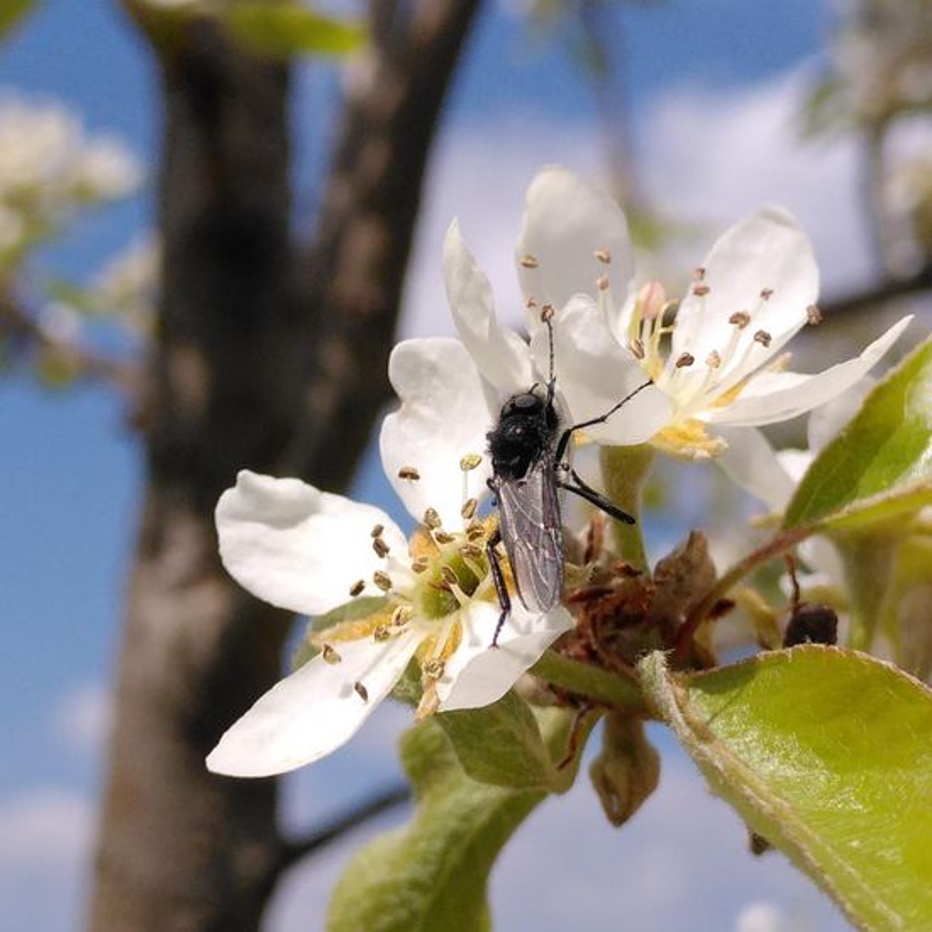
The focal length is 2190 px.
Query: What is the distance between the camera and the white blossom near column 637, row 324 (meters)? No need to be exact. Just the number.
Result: 0.12
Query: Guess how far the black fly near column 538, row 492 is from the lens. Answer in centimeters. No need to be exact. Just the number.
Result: 11
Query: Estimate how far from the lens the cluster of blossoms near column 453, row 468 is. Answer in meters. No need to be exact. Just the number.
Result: 0.12
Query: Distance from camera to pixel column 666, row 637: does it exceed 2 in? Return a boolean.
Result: True
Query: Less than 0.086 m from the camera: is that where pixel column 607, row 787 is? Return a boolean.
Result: False
